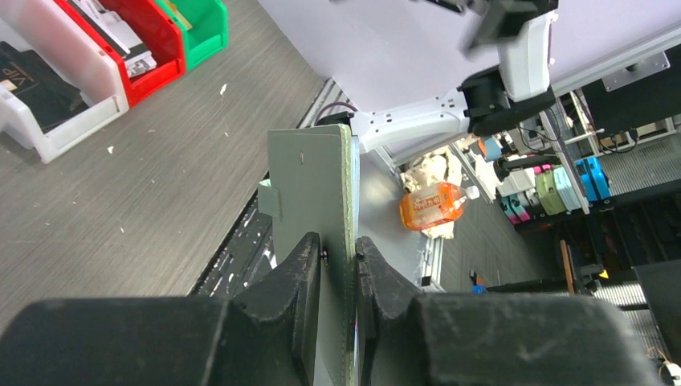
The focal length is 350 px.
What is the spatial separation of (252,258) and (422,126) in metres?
0.347

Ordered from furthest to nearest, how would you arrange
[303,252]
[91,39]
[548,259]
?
[548,259] > [91,39] > [303,252]

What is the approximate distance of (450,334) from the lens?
3.2 cm

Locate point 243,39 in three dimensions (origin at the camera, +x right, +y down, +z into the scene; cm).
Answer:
(-19.5, -31.6, 69.9)

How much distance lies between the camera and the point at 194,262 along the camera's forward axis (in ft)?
1.570

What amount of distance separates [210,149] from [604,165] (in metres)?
5.402

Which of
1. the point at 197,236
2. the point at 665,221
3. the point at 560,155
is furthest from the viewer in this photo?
the point at 665,221

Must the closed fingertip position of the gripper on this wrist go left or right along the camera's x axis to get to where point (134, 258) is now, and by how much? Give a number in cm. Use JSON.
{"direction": "left", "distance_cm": 25.0}

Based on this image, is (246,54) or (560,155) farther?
(560,155)

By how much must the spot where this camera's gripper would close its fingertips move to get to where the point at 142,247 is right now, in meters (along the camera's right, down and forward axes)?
(-0.246, 0.048, 0.285)

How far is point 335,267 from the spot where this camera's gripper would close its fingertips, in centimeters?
1.8

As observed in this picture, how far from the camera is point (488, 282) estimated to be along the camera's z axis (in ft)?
12.519

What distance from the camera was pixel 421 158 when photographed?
100.1 cm

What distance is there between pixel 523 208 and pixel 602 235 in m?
0.994

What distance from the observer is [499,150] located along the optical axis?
1.485 m

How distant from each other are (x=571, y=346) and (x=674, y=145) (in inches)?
227.56

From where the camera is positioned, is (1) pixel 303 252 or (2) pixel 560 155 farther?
(2) pixel 560 155

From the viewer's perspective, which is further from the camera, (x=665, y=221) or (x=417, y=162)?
(x=665, y=221)

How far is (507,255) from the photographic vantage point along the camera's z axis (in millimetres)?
4636

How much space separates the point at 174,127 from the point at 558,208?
5.051m

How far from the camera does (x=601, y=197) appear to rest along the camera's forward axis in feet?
14.129

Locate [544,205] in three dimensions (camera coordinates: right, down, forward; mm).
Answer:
(2696, 134, 4541)

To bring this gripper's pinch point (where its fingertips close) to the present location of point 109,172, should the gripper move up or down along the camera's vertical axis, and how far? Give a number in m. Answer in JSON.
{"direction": "up", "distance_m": 0.046}

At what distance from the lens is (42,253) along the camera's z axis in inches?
14.13

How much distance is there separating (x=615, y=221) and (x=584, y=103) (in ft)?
15.050

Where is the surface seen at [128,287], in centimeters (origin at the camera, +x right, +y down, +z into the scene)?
(-25.1, 10.9, 40.7)

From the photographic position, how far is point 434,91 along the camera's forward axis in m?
0.846
